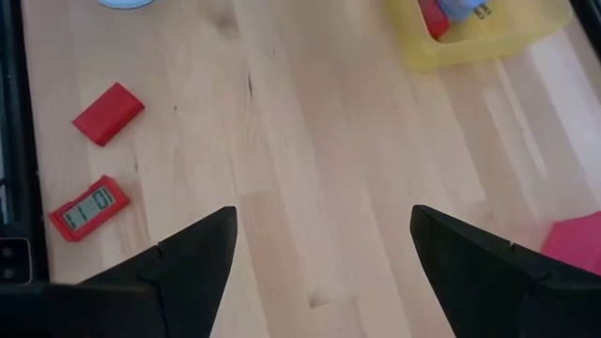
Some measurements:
From the camera's view, which side of the gripper is the red digital clock on, left or right?
left
Which half of the photo could you skip when looking for the red digital clock, right or left?
right
